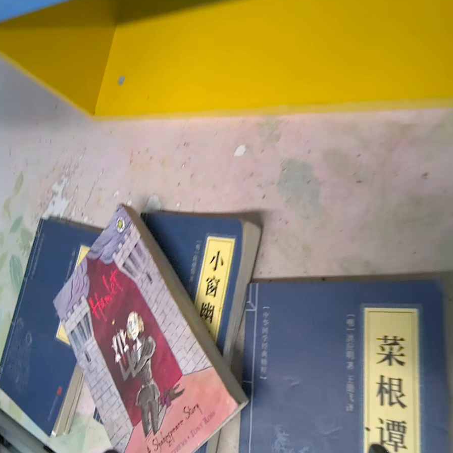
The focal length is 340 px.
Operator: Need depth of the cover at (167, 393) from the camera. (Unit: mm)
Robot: about 263 millimeters
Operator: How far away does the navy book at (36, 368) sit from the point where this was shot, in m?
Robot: about 0.352 meters
